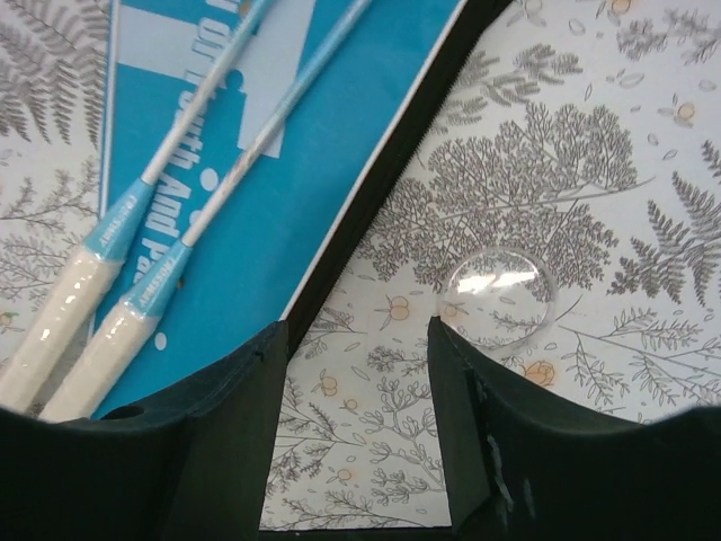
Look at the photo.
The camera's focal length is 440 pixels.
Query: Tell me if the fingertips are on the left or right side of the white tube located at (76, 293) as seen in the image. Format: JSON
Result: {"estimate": "right"}
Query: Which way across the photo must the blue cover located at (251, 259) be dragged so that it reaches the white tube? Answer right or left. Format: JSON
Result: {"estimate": "left"}
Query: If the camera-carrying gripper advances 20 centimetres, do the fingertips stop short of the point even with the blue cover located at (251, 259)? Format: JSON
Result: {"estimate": false}
